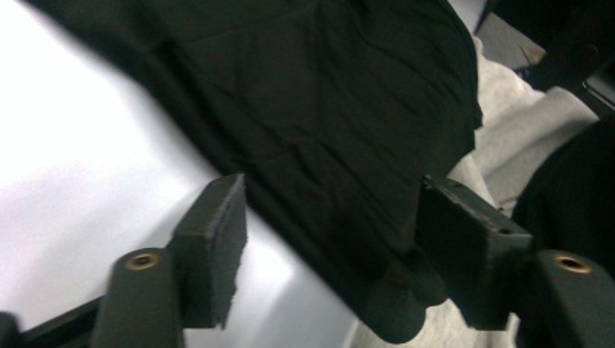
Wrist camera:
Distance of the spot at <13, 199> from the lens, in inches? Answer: 3.6 in
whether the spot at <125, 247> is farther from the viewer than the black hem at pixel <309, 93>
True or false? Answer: False
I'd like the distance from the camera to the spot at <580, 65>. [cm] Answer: 44.7 cm
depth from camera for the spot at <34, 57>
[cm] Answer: 11.1 cm
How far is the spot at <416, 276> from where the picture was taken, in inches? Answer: 4.3 in
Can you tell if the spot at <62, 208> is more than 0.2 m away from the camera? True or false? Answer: False
